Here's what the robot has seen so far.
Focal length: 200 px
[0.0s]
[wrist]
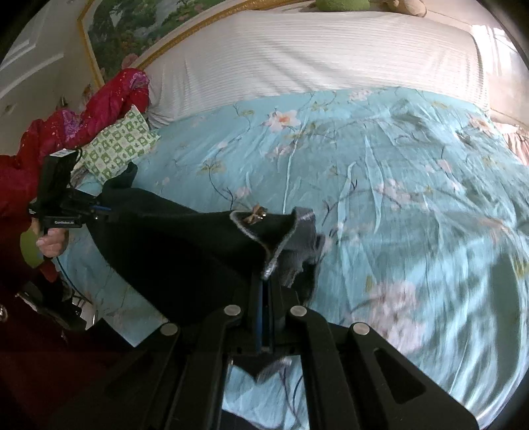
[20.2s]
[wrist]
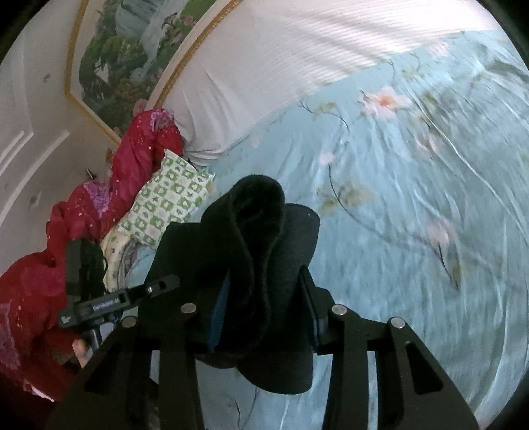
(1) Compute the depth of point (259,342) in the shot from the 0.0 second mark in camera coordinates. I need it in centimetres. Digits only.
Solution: 6.8
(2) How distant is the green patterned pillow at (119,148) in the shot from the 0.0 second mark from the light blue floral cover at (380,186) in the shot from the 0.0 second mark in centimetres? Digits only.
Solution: 90.5
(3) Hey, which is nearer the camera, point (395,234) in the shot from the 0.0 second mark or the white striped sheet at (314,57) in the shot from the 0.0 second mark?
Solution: point (395,234) in the shot from the 0.0 second mark
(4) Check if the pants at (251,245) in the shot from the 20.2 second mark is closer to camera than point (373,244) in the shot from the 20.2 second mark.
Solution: yes
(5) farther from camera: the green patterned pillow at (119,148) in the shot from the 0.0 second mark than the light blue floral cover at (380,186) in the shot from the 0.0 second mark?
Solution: yes
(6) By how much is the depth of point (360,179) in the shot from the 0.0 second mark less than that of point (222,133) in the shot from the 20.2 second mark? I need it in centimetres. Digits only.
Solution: 42.3
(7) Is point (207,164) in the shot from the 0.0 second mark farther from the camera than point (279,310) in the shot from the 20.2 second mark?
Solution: yes
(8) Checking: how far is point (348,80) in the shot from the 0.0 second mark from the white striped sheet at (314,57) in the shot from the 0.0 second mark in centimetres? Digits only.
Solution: 12.6
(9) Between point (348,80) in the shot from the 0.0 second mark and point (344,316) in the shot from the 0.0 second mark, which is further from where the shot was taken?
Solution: point (348,80) in the shot from the 0.0 second mark
